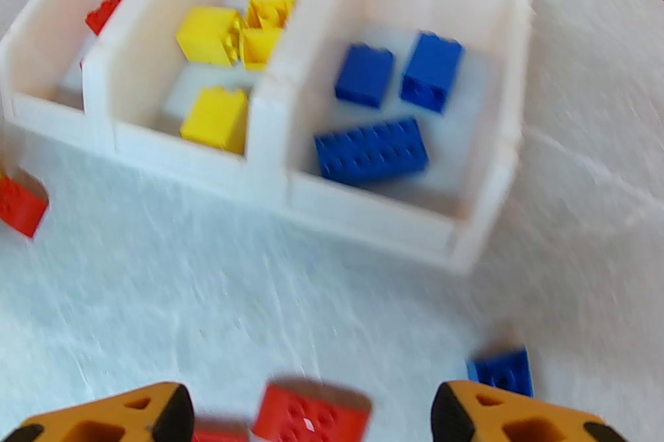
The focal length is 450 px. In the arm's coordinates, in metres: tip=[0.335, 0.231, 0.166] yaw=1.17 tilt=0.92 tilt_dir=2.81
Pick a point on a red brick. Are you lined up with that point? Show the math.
Red brick: pixel (309, 419)
Going straight down, the gripper lands at: (331, 377)
Offset right in the image: about -0.012 m
Offset up in the image: about -0.023 m
Image right, in the arm's axes = (cos(yaw), sin(yaw)) = (cos(1.17), sin(1.17)) = (0.390, 0.921)
Image up, in the arm's axes = (-sin(yaw), cos(yaw)) = (-0.921, 0.390)
Move = offset right * image right + offset up * image up = -0.012 * (0.390, 0.921) + (-0.023) * (-0.921, 0.390) = (0.017, -0.020) m
Goal = tip + move = (0.335, 0.231) + (0.017, -0.020) = (0.352, 0.211) m
Length of the move = sqrt(0.017^2 + (-0.020)^2) = 0.026 m
Lined up (within 0.02 m)? 0.026 >= 0.02, so no
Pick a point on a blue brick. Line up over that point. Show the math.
Blue brick: pixel (499, 371)
Going straight down, the gripper lands at: (331, 377)
Offset right in the image: about 0.091 m
Offset up in the image: about -0.005 m
Image right, in the arm's axes = (cos(yaw), sin(yaw)) = (cos(1.17), sin(1.17)) = (0.390, 0.921)
Image up, in the arm's axes = (-sin(yaw), cos(yaw)) = (-0.921, 0.390)
Move = offset right * image right + offset up * image up = 0.091 * (0.390, 0.921) + (-0.005) * (-0.921, 0.390) = (0.040, 0.082) m
Goal = tip + move = (0.335, 0.231) + (0.040, 0.082) = (0.375, 0.313) m
Length of the move = sqrt(0.040^2 + 0.082^2) = 0.091 m
Lined up already (within 0.02 m)? 0.091 >= 0.02, so no
